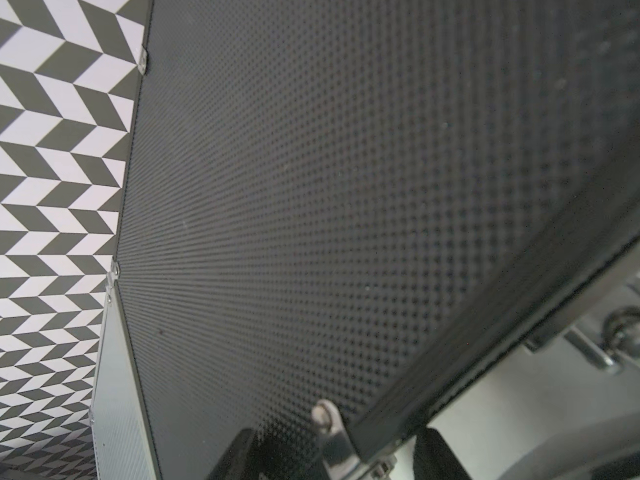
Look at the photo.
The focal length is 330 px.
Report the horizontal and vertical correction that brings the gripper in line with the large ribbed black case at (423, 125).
Right 2.1 cm, up 8.0 cm
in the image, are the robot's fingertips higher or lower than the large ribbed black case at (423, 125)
Lower
